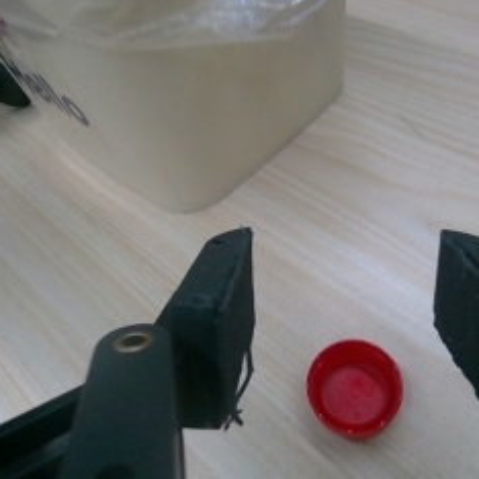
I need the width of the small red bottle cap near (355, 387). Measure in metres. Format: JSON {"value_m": 0.033}
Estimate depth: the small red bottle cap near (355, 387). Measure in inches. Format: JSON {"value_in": 6.3}
